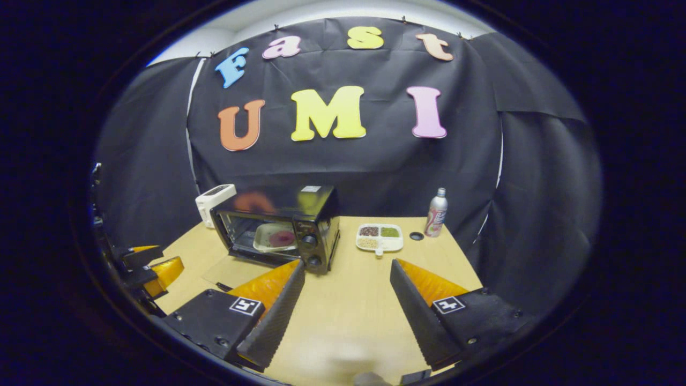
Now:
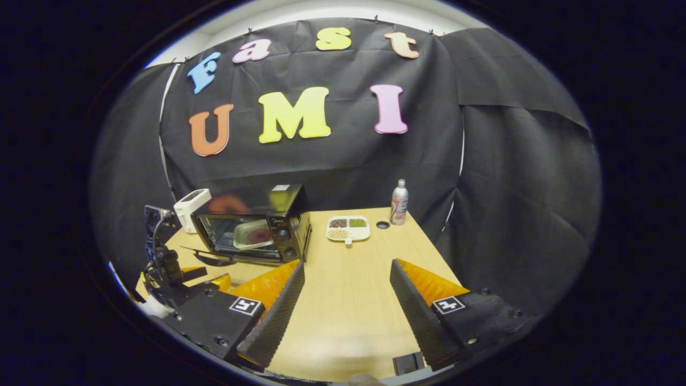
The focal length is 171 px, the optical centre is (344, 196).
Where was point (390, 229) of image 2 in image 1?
[424, 241]
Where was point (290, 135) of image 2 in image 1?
[324, 134]
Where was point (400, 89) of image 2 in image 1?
[437, 92]
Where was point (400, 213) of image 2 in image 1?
[437, 224]
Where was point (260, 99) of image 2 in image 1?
[293, 96]
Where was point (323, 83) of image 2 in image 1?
[358, 83]
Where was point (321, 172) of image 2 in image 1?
[355, 175]
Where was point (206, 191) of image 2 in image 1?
[231, 186]
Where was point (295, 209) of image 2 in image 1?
[325, 213]
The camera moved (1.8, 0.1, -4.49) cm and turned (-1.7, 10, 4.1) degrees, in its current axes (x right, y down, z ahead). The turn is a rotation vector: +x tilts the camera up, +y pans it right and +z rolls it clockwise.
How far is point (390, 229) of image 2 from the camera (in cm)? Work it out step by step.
Match in image 1: (424, 241)
Lens distortion: too large to triangulate
Depth ≈ 61.1 cm
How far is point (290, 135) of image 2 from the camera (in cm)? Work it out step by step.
Match in image 1: (324, 134)
Lens distortion: too large to triangulate
Depth ≈ 72.2 cm
